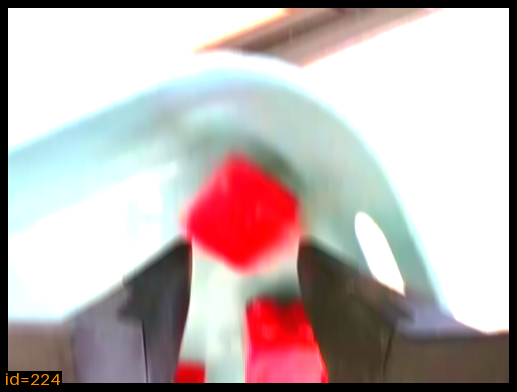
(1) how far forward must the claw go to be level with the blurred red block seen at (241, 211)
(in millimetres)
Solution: 28 mm.
